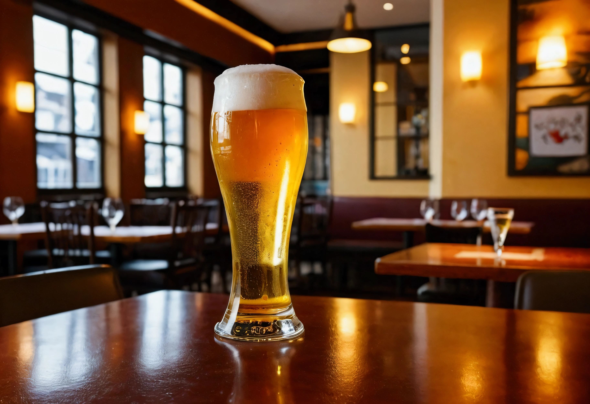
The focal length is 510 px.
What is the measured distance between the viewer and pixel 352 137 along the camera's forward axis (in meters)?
7.16

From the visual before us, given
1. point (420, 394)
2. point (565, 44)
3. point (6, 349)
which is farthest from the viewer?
point (565, 44)

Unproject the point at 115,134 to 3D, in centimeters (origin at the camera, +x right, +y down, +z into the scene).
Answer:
(-216, -81, 617)

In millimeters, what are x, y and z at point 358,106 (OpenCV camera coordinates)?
(885, -1329, 7117)

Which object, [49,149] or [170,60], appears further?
[170,60]

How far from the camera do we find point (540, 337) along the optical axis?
524 mm

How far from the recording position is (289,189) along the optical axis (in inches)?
21.5

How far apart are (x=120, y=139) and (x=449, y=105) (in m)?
3.81

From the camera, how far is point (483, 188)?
16.3ft

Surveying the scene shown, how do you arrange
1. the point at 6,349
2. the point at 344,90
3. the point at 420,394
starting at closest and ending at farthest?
the point at 420,394 < the point at 6,349 < the point at 344,90

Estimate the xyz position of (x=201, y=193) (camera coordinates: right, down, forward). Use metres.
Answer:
(-1.42, -0.12, 7.82)

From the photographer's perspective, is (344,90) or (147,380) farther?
(344,90)

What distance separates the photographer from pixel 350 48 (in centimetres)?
536

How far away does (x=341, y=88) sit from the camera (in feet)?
23.6

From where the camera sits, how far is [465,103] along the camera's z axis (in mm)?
4965

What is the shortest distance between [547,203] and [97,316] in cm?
492

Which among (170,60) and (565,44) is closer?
(565,44)

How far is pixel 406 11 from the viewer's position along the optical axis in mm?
6672

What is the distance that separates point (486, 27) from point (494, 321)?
16.1 feet

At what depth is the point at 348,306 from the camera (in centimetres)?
68

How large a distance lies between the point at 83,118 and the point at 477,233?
482 centimetres

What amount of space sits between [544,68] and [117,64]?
461cm

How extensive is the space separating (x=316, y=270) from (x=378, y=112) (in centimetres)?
231
